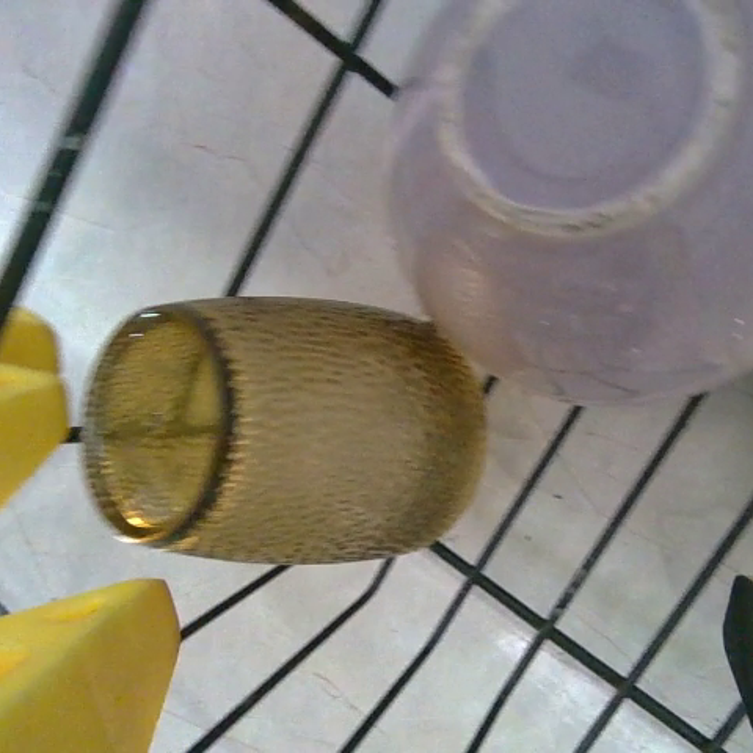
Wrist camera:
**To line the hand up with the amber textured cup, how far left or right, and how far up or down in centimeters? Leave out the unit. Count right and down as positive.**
(-3.5, -1.2)

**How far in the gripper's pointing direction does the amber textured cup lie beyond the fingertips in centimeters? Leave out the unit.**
3.2

